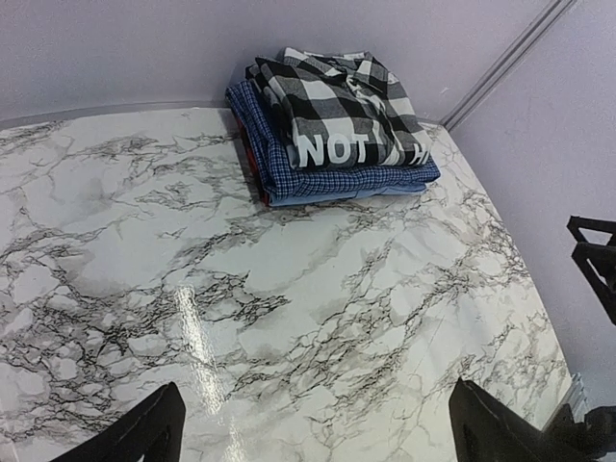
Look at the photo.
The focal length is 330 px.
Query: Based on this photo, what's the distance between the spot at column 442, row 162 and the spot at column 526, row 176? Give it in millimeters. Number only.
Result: 221
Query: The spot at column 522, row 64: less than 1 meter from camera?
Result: yep
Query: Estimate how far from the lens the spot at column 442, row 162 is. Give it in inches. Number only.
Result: 26
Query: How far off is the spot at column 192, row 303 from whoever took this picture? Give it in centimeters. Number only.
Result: 32
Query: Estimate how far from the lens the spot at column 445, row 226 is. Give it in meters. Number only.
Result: 0.55
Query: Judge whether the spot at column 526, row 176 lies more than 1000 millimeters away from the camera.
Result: nope
